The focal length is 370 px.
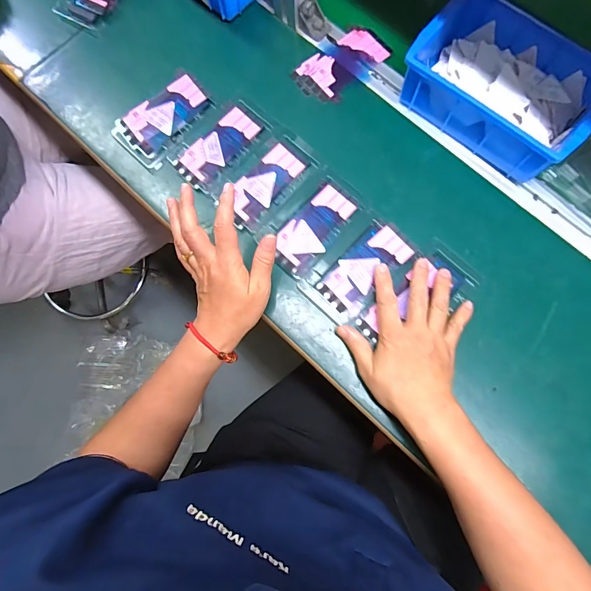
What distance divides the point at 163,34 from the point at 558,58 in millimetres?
480

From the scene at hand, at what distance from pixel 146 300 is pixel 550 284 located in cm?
105.4

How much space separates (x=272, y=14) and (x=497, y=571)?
0.670 meters

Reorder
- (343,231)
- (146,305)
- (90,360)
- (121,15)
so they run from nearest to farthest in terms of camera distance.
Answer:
(343,231) → (121,15) → (90,360) → (146,305)

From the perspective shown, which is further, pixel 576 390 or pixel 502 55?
pixel 502 55

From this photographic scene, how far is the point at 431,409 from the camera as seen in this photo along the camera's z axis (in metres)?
0.350

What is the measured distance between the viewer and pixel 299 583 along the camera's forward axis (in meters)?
0.221

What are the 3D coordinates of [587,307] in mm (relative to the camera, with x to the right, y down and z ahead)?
(316, 13, 408)

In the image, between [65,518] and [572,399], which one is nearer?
[65,518]

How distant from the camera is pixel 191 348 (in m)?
0.381

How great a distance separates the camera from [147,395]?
1.257 feet

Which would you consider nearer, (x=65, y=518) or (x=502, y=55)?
(x=65, y=518)

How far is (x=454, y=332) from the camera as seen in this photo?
39.4 cm

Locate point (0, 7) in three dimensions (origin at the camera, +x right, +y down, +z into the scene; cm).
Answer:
(-41.5, -40.5, 53.1)

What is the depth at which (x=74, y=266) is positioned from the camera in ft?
2.147

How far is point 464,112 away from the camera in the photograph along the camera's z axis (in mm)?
419

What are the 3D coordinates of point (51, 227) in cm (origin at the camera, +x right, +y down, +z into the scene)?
(-39.6, -11.0, 60.6)

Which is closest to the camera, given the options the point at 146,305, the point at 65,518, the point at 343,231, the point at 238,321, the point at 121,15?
the point at 65,518

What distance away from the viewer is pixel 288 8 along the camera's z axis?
475 millimetres

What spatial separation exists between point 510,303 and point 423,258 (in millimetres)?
109

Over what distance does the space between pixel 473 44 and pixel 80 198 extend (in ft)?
2.001

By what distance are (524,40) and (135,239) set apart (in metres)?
0.647

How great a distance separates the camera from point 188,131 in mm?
465
